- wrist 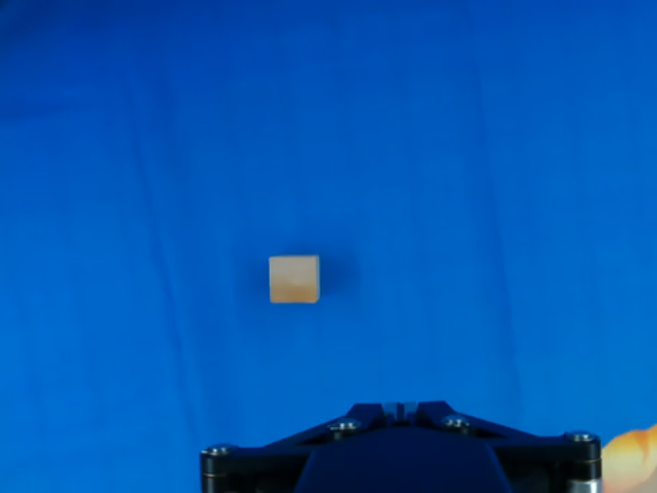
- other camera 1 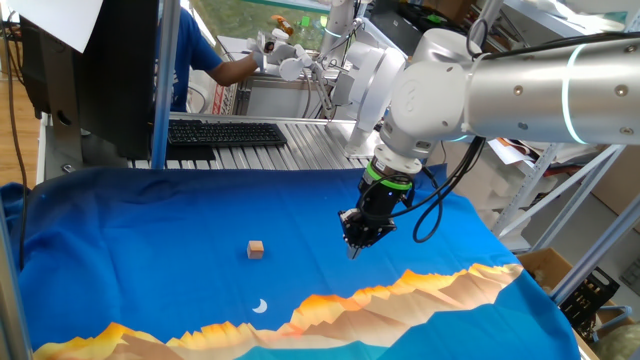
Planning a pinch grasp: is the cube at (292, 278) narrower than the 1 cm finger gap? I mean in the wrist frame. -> Nope
